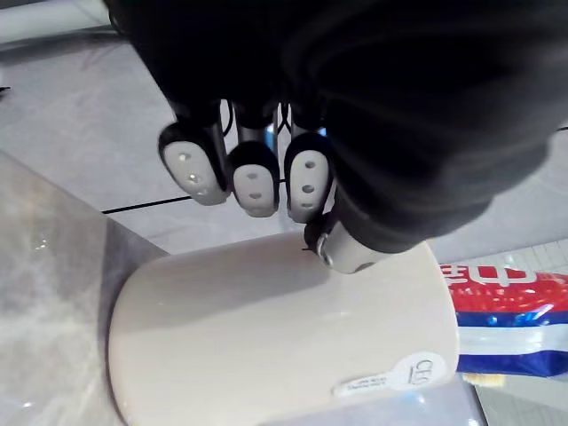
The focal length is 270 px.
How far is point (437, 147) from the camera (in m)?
0.06
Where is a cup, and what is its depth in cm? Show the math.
Pixel: (274, 337)
Opposite edges: (108, 362), (449, 293)
Apparent size = √((449 - 108)² + (362 - 293)²) = 348 px
Physical size ≈ 14.8 cm
Distance from the camera = focal length · physical size / apparent size = 270 · 14.8 / 348 = 11.5 cm
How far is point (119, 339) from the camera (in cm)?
11.5
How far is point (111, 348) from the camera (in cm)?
11.5
